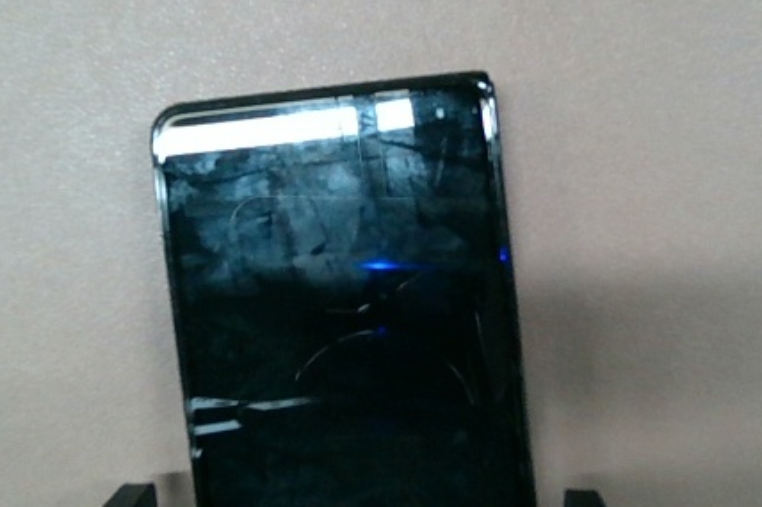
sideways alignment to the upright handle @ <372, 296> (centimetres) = not in the image
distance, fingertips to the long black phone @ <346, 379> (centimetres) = 3.9
